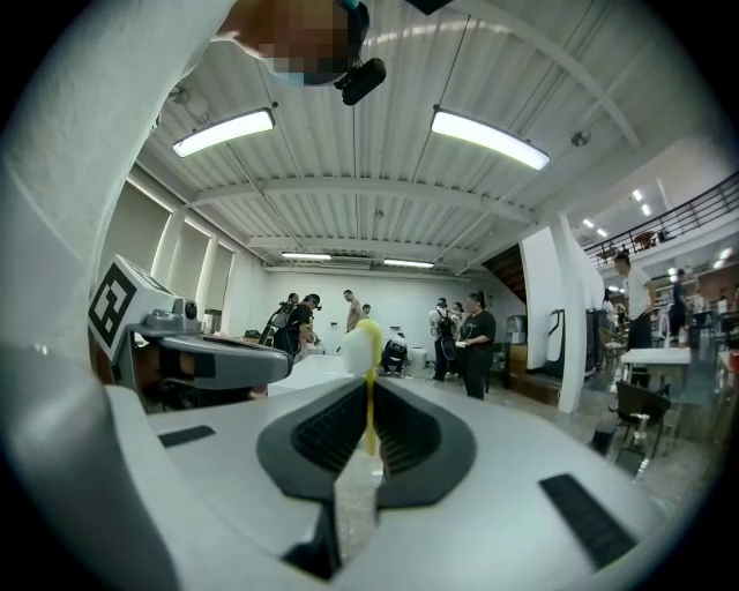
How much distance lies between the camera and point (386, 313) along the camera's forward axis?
3.895m

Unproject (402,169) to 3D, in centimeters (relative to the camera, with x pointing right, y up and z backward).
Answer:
(33.6, 132.3, -162.8)

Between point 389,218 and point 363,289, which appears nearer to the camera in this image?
point 389,218

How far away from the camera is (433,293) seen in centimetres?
398.0

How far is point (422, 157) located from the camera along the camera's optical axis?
1.457 m

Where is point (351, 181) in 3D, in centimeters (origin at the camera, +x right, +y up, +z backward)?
(-22.5, 127.4, -180.6)

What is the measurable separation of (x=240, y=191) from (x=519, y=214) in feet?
12.398

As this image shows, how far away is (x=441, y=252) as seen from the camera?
10.724 feet

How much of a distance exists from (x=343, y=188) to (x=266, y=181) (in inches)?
38.76

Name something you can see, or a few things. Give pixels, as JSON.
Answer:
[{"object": "toothbrush", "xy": [363, 345]}]

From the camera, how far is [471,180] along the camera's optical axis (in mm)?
1674

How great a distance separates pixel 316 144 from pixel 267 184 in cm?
85.9

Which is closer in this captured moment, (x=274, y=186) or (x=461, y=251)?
(x=274, y=186)

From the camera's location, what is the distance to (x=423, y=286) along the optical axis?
3.996 metres

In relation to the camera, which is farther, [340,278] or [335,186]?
[340,278]

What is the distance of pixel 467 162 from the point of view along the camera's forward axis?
143.9 centimetres

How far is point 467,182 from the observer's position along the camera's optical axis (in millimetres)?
1725

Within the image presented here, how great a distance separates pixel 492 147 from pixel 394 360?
340.9 centimetres
